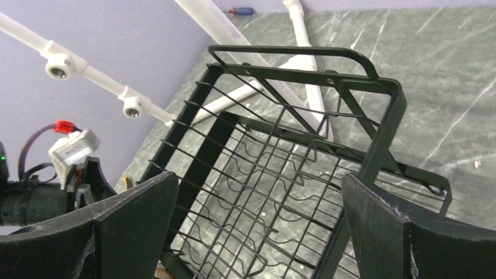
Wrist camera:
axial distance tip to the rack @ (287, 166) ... 211 mm
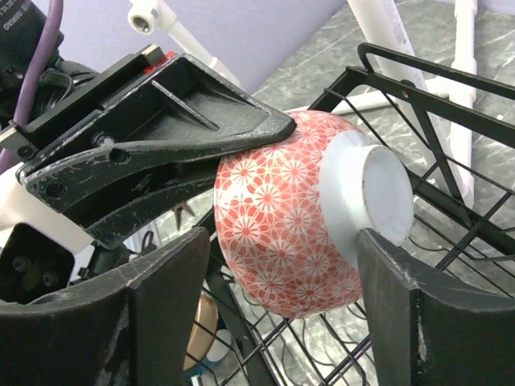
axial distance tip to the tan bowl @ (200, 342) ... 51 mm
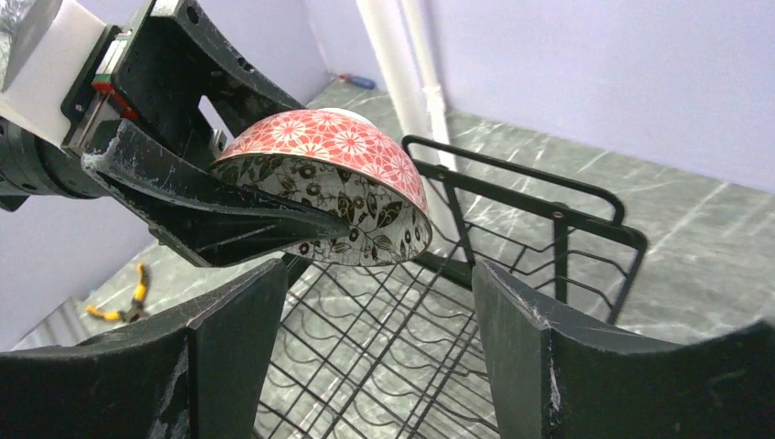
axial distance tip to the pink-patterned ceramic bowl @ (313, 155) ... 40 mm
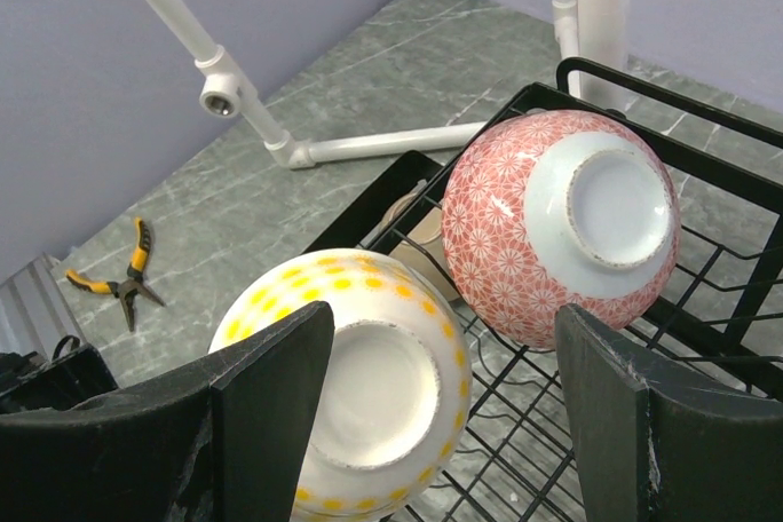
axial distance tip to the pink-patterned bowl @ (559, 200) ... 55 mm
